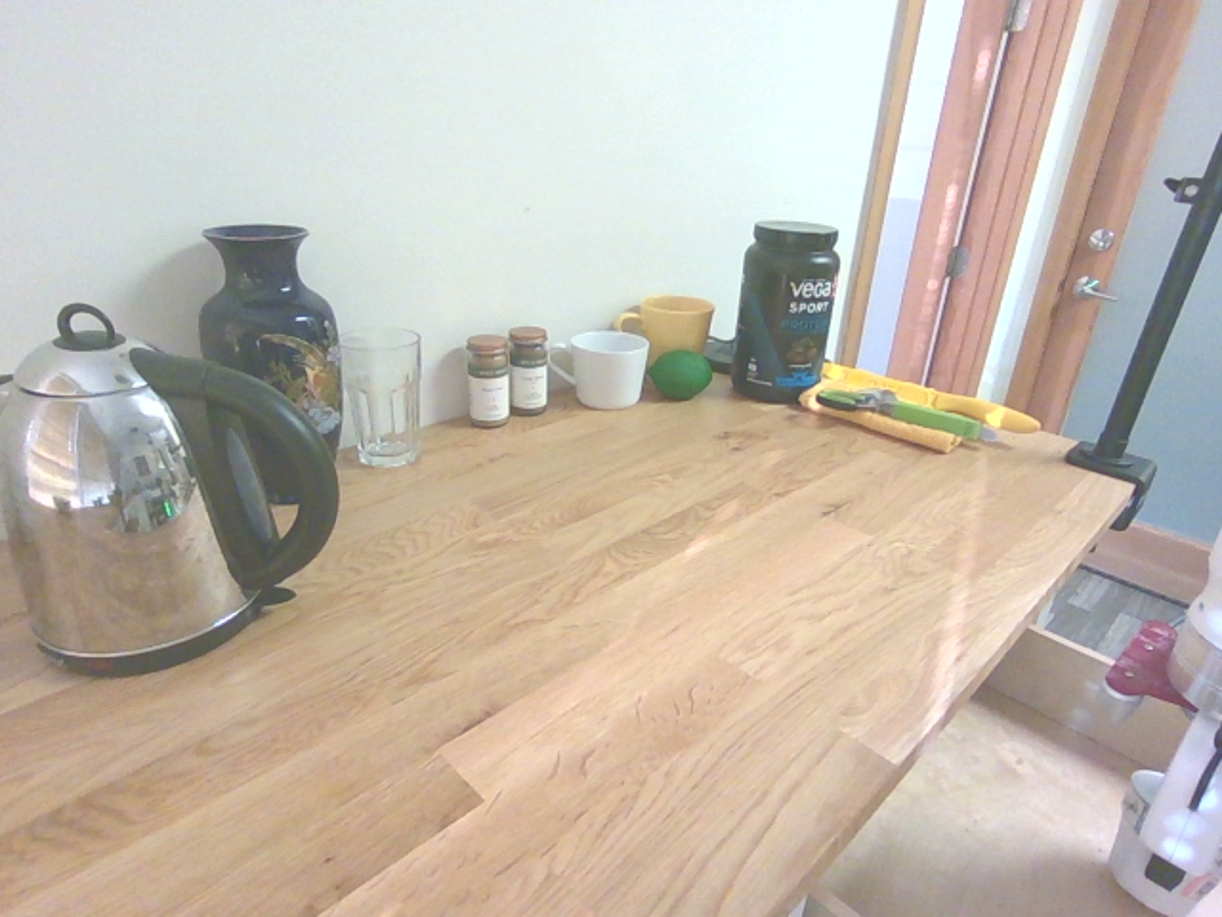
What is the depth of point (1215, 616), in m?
0.464
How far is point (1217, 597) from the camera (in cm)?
46.3
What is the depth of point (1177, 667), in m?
0.492
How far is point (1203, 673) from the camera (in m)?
0.469
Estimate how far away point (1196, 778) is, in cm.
43.7
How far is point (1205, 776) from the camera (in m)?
0.426
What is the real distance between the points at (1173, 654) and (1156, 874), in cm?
18.7
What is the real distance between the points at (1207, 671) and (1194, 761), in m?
0.058
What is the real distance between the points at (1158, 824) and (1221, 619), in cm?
13.1
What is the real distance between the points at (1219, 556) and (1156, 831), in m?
0.174
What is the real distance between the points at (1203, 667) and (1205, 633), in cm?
2.2
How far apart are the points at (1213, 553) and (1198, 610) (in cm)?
4.0
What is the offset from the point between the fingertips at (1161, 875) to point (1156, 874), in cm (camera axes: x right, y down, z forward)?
-0.9, -0.5, -0.6
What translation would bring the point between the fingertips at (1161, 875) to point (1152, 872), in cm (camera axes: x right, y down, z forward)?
-1.0, -0.5, -0.4
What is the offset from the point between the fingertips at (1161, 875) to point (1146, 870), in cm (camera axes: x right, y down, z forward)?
-1.2, -0.5, -0.1
